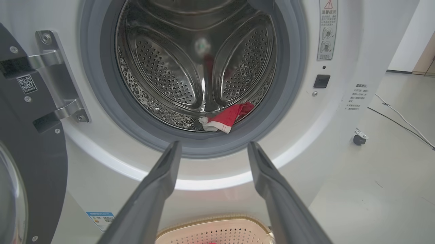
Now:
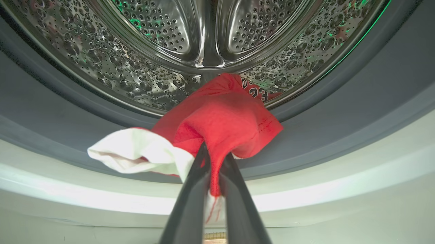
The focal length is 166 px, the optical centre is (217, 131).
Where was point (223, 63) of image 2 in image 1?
[218, 108]
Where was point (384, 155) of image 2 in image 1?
[296, 126]
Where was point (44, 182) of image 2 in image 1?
[121, 164]
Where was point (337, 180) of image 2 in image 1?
[284, 148]
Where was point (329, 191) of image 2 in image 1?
[282, 156]
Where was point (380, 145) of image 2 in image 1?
[290, 120]
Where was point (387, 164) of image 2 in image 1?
[302, 132]
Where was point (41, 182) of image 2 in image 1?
[120, 165]
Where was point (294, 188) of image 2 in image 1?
hidden
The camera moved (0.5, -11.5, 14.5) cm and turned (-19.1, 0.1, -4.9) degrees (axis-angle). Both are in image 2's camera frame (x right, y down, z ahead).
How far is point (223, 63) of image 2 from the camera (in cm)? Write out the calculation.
Same point in image 1: (218, 108)
Lens distortion: small
Without the rotation = (218, 108) rotated by (19.1, -0.1, 4.9) degrees = (223, 47)
Parallax in y = 47 − 63 = -16 px
Pixels from centre = 47 − 131 = -84 px
Depth = (focal length × move down − pixels from centre × move ahead) ÷ parallax = (166 × (-11.5) − (-84) × 14.5) ÷ (-16) = (-1909 − (-1218)) ÷ (-16) = -691 ÷ (-16) = 43.2 cm
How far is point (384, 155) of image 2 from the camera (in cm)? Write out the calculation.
Same point in image 1: (296, 126)
Lens distortion: too large to triangulate
Depth by eye ≈ 13.6 cm
